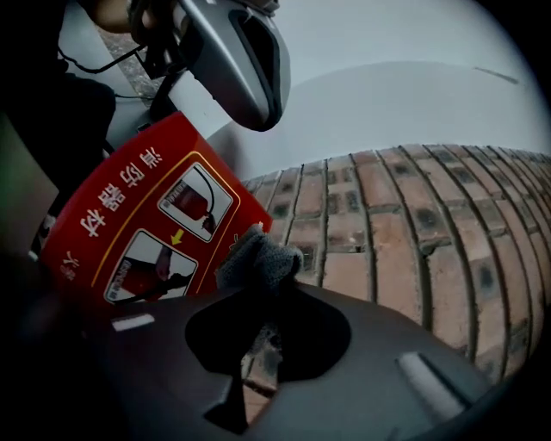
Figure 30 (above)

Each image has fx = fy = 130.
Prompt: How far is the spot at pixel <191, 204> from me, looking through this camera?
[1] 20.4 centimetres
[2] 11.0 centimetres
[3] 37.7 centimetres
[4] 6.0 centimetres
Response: [2] 11.0 centimetres

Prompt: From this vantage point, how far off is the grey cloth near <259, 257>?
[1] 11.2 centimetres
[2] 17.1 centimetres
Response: [1] 11.2 centimetres

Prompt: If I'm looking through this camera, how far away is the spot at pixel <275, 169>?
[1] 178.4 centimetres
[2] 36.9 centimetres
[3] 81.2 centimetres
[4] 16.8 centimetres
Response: [2] 36.9 centimetres

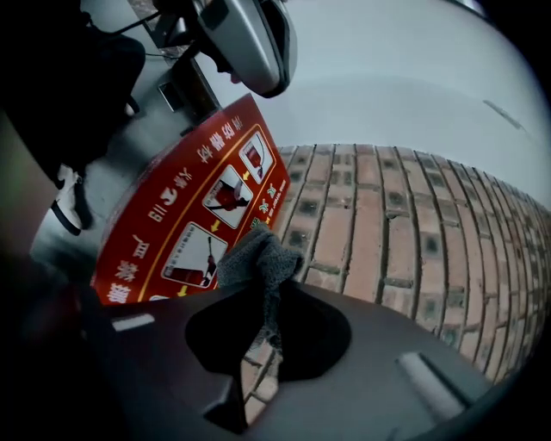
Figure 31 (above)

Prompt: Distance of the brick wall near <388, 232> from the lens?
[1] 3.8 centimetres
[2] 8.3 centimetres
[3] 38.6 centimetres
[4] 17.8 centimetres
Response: [4] 17.8 centimetres

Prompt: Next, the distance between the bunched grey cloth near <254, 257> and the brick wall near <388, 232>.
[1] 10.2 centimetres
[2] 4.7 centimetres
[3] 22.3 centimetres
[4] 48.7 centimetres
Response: [3] 22.3 centimetres

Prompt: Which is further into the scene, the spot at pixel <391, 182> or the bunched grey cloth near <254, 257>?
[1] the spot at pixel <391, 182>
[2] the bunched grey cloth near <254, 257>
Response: [1] the spot at pixel <391, 182>

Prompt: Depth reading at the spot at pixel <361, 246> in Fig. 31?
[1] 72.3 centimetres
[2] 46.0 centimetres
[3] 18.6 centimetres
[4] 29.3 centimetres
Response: [3] 18.6 centimetres

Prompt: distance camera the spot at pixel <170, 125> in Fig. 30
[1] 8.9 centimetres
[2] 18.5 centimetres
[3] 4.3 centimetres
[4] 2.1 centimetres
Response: [1] 8.9 centimetres

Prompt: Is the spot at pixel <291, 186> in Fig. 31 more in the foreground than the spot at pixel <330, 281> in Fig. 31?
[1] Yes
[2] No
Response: [2] No

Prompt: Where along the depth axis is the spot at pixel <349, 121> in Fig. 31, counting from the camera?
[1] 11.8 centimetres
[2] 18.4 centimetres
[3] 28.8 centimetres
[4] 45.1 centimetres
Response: [3] 28.8 centimetres

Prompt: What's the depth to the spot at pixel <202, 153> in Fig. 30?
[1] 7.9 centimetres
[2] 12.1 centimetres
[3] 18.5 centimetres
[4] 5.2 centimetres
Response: [2] 12.1 centimetres

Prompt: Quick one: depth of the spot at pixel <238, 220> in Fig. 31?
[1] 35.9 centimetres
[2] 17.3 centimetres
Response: [2] 17.3 centimetres

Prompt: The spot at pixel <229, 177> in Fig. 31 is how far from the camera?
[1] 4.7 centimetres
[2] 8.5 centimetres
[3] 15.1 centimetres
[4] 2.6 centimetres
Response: [3] 15.1 centimetres

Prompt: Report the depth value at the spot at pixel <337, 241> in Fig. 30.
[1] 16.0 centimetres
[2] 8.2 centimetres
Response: [1] 16.0 centimetres

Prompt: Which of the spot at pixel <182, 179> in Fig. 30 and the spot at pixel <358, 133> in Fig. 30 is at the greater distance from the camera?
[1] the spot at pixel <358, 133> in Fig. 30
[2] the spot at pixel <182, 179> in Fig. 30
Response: [1] the spot at pixel <358, 133> in Fig. 30

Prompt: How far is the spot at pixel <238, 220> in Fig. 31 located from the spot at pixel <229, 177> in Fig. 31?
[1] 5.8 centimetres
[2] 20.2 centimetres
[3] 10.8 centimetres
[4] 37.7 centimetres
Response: [1] 5.8 centimetres

